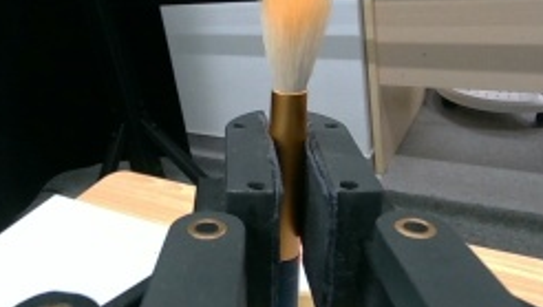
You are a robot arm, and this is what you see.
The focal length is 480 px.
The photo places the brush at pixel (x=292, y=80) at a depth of 0.09 metres.
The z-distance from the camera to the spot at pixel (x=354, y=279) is 0.08 metres.
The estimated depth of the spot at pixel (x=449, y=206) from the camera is 1.46 metres.
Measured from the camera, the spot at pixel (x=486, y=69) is 1.32 metres away.
